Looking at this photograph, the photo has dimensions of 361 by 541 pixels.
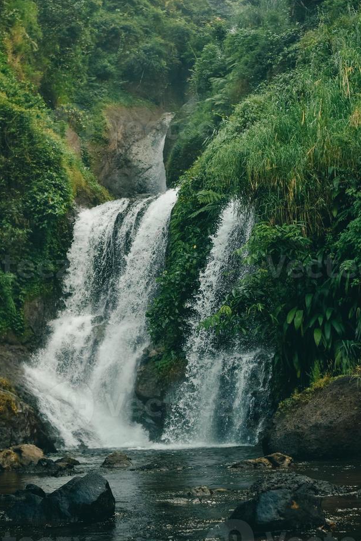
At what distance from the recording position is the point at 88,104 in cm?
2801

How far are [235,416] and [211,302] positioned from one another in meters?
2.82

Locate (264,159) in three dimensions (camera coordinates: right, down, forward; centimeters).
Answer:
(157, -206, 1251)

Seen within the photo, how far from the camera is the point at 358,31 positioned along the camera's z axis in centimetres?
1644

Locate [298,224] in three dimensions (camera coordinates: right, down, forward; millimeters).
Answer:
(1987, -774, 11357)

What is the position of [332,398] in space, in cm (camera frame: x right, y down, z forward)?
(230, 194, 1015)

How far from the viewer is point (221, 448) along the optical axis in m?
12.1

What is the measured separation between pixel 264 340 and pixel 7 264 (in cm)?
864

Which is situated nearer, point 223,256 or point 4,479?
point 4,479

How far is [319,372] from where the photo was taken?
429 inches

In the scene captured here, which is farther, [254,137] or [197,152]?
[197,152]

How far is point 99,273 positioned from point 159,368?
485cm

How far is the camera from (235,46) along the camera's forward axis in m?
22.8

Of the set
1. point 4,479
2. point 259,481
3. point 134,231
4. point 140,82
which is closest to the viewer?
point 259,481

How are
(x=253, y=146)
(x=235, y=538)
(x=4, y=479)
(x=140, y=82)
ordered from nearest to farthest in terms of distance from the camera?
(x=235, y=538) < (x=4, y=479) < (x=253, y=146) < (x=140, y=82)

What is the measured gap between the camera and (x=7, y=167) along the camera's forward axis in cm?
1941

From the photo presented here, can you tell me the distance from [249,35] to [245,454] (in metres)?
15.4

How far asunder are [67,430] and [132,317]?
3.62 m

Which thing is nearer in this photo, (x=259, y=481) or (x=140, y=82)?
(x=259, y=481)

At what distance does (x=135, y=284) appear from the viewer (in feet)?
58.6

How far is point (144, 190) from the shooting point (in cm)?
2590

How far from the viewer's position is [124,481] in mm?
9155

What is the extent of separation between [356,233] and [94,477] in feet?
19.1
